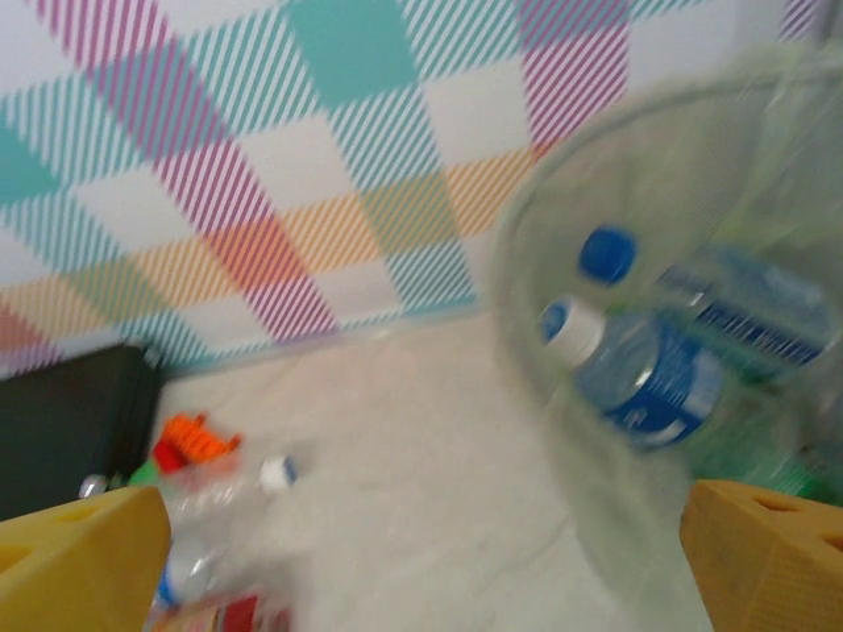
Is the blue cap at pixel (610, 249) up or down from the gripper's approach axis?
Down
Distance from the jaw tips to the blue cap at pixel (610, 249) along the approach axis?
22.2 cm
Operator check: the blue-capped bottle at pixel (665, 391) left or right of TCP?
Right
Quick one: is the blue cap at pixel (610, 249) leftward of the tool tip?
No
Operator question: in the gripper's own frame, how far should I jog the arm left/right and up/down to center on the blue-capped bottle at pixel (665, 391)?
12.2 cm to the right and 7.3 cm down
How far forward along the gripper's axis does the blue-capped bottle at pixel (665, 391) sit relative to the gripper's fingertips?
14.5 cm
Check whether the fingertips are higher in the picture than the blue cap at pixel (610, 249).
No
